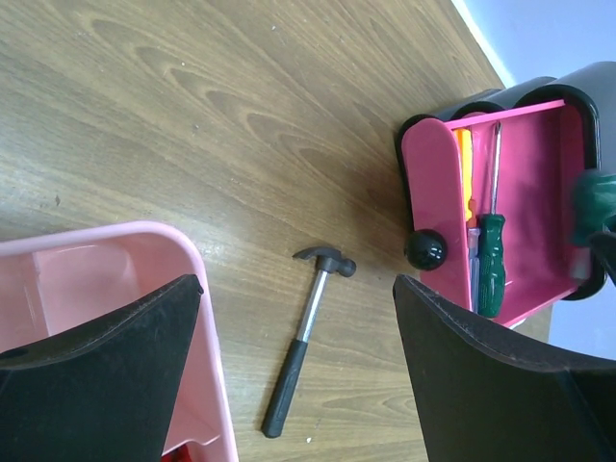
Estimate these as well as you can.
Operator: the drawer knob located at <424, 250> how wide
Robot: 2.8 cm
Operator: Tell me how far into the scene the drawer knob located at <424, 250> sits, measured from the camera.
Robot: 26.0 cm
